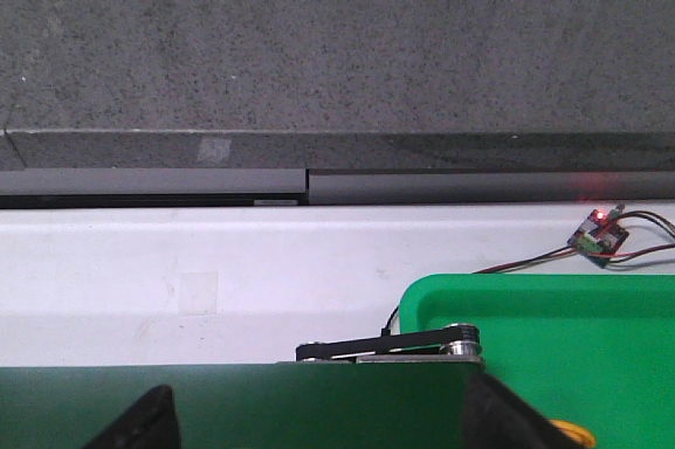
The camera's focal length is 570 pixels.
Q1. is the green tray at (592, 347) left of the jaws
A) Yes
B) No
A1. B

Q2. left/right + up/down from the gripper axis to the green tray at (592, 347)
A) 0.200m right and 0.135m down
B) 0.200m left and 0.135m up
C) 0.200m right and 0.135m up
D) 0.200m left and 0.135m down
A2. A

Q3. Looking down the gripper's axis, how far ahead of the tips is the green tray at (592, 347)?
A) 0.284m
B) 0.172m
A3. A

